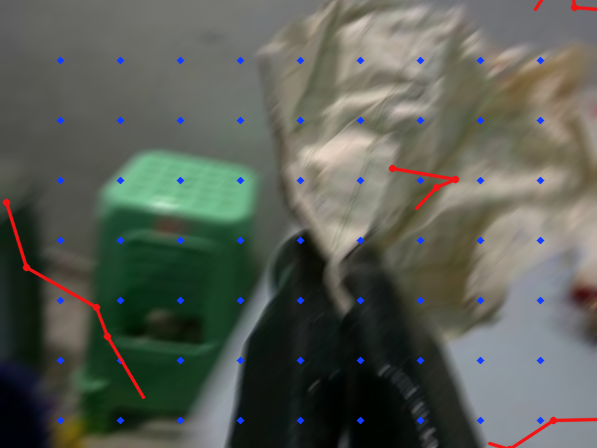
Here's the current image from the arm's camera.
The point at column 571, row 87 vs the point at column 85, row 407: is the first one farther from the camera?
no
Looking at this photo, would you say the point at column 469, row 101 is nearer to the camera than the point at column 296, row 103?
no
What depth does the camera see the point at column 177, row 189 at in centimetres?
77 centimeters
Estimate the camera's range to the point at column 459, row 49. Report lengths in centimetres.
13 centimeters
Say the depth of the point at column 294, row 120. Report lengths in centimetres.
11 centimeters
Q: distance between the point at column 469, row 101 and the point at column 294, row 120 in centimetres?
7 centimeters
